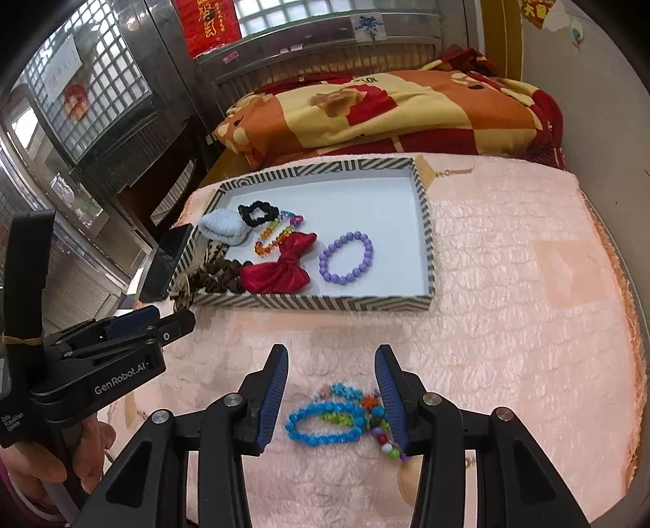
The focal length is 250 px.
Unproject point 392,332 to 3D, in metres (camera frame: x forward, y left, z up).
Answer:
(0.238, -0.064, -0.045)

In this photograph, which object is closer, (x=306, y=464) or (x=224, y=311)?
(x=306, y=464)

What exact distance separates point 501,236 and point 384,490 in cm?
31.8

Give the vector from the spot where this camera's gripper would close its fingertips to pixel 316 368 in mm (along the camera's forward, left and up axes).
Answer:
(108, 12, -43)

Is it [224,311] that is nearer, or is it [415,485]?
[415,485]

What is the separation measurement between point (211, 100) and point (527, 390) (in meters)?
0.92

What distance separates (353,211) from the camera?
329 mm

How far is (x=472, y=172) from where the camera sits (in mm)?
315

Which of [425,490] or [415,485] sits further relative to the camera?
[415,485]

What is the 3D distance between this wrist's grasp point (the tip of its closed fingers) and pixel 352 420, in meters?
0.11

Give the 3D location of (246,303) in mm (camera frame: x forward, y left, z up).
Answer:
(277, 93, -19)

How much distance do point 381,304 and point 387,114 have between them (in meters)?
0.30

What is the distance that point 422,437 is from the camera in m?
0.06

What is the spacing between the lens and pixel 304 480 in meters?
0.18

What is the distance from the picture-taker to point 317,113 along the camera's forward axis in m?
0.33

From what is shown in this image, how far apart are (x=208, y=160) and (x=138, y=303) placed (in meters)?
0.58

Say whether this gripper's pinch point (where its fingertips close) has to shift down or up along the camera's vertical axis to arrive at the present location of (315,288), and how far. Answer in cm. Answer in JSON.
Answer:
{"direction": "up", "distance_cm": 3.5}

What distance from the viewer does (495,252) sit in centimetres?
25.5

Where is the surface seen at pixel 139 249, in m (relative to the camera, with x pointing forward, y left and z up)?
(1.784, 1.711, 0.341)

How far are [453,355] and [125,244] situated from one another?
2381mm

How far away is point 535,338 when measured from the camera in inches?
7.63

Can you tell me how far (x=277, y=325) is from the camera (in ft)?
0.89

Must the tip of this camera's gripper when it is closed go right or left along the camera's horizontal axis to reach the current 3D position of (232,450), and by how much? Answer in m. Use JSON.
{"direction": "left", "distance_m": 0.028}

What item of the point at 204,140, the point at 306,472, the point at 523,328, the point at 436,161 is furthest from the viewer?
the point at 204,140

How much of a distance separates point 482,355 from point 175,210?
0.70 metres

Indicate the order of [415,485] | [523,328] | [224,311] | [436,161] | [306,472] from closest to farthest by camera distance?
[415,485] → [306,472] → [523,328] → [224,311] → [436,161]

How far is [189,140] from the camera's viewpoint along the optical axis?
0.56 m
